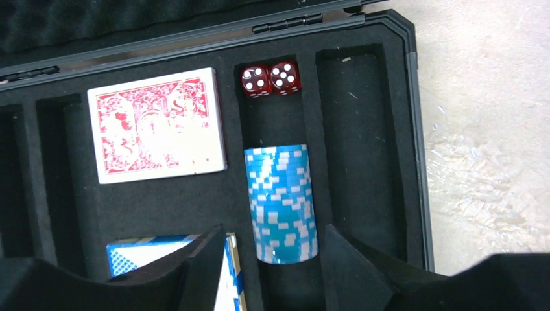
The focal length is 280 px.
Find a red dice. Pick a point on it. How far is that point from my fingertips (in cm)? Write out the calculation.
Where the fingertips would meet: pixel (275, 228), depth ~ 14.6 cm
Red dice: pixel (283, 71), depth ~ 17.7 cm
Ahead = object depth - fingertip depth = 17.7 - 14.6 = 3.1 cm
Right of the fingertips ~ 0.5 cm
Down from the fingertips ~ -9.1 cm
Total distance = sqrt(ahead**2 + right**2 + down**2) = sqrt(3.1**2 + 0.5**2 + (-9.1)**2) = 9.6 cm
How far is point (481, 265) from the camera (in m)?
0.040
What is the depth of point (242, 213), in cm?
18.1
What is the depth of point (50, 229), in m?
0.209
